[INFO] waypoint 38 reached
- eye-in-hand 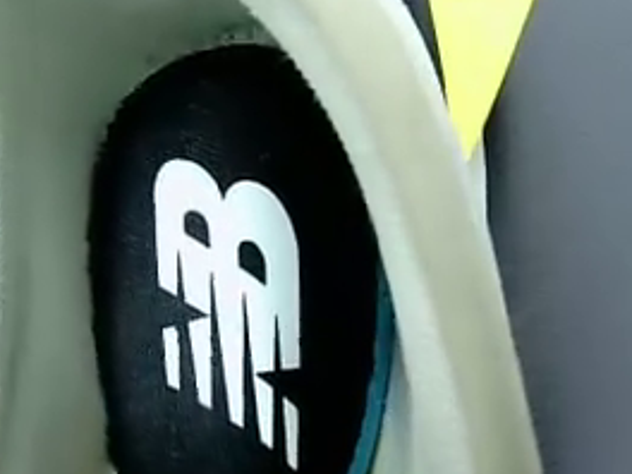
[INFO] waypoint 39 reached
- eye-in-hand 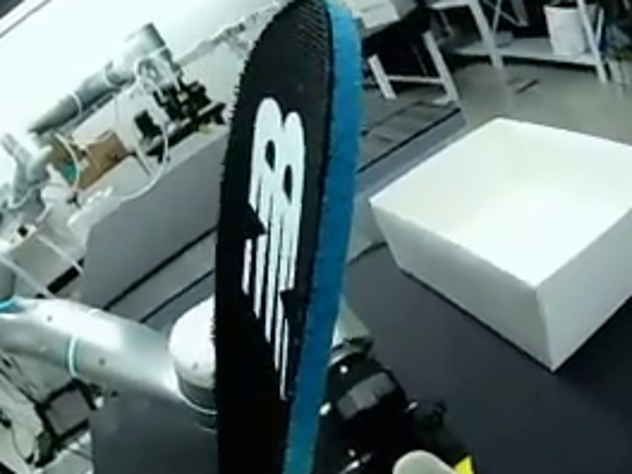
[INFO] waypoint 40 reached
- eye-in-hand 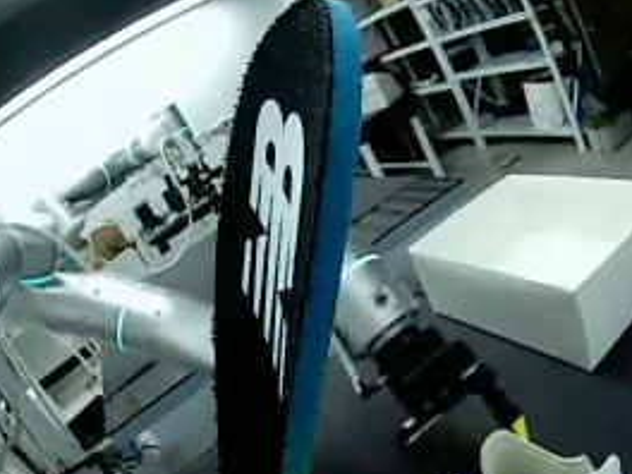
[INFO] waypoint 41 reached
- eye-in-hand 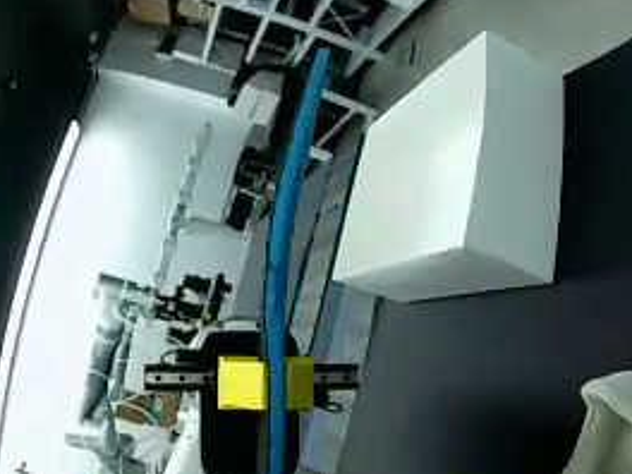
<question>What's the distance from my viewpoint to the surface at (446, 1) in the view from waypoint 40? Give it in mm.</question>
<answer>3597 millimetres</answer>
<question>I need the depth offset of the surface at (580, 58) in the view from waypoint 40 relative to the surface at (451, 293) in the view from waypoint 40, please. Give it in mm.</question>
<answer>2173 millimetres</answer>
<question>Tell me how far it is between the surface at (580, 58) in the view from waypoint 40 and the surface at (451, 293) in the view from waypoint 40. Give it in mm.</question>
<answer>3036 millimetres</answer>
